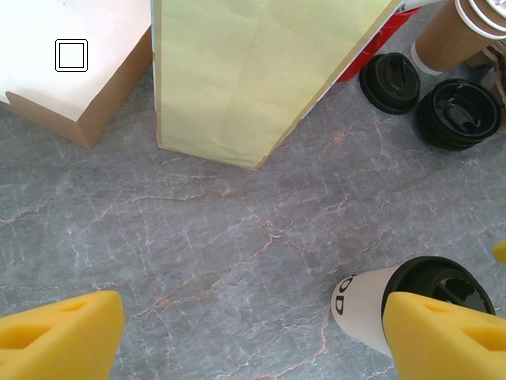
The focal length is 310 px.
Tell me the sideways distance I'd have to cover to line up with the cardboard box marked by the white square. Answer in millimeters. left 175mm
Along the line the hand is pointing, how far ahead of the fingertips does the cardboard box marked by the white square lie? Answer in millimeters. 250mm
